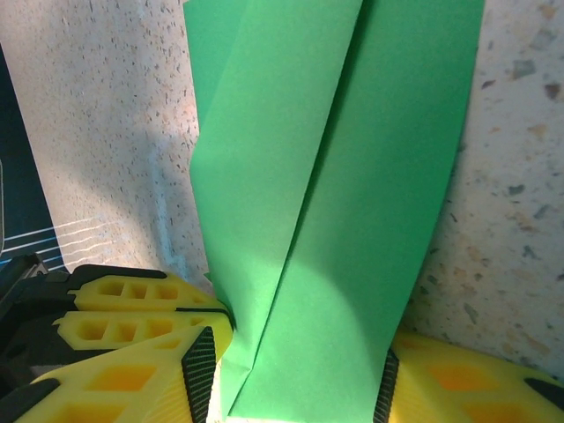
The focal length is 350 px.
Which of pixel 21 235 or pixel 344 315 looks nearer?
pixel 344 315

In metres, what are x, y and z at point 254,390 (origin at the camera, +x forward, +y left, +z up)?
(0.147, 0.012, -0.075)

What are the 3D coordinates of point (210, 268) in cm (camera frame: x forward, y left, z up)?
(15.1, 3.2, -2.3)

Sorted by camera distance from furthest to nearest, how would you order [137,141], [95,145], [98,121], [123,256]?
[123,256] > [95,145] > [98,121] > [137,141]

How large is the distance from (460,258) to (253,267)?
0.072 metres

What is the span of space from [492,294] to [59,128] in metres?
0.374

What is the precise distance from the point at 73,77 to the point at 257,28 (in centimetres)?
21.5

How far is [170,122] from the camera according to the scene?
15.1 cm

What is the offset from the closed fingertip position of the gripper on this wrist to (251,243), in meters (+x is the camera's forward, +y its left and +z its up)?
(0.028, 0.012, 0.025)

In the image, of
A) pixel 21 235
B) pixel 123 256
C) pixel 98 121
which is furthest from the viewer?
pixel 21 235

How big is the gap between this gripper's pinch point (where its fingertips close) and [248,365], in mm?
62

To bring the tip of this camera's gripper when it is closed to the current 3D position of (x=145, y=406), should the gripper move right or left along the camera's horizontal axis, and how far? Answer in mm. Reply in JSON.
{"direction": "left", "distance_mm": 23}

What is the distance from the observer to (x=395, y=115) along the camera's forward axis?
7.1cm

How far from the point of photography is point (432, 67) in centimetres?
6.4

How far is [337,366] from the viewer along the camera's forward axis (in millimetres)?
100

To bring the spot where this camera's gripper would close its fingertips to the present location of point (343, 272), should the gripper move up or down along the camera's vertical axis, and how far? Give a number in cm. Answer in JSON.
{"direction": "up", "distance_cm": 2.0}

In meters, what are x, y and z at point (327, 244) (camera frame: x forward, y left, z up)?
(0.092, -0.012, -0.008)

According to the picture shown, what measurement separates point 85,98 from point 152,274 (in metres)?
0.152

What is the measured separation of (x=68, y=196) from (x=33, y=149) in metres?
0.173

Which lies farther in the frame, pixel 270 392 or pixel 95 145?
pixel 95 145

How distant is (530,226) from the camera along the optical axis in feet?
0.198

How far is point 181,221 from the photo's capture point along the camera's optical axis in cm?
17.0

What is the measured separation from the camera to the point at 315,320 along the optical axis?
0.104 metres

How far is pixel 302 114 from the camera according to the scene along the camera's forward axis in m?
0.089

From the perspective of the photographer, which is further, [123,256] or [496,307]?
[123,256]

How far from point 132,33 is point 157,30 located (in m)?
0.025

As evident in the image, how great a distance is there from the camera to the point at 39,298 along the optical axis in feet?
0.439
